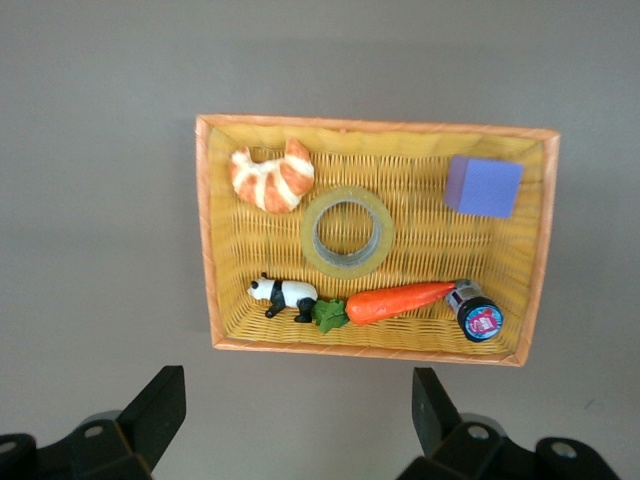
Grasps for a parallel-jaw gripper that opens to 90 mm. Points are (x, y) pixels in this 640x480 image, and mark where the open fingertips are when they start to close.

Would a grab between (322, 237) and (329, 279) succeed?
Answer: No

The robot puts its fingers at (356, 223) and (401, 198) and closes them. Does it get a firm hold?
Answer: Yes

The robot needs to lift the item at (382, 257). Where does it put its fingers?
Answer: [[364, 226], [397, 222]]

